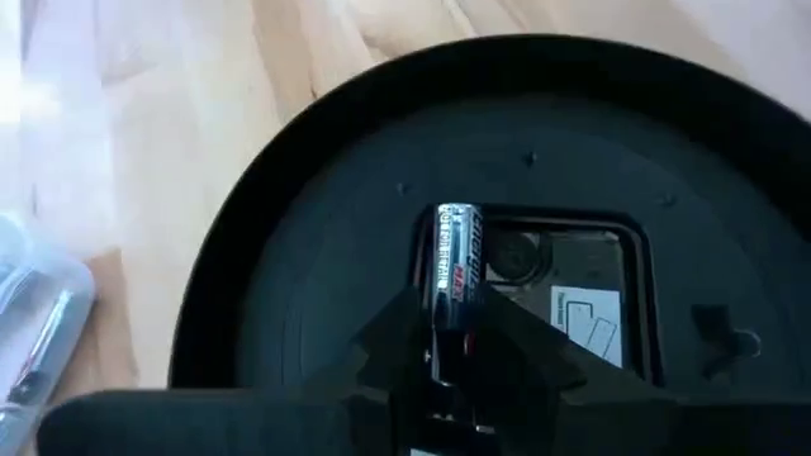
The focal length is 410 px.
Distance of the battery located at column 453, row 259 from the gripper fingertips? 0.7 inches
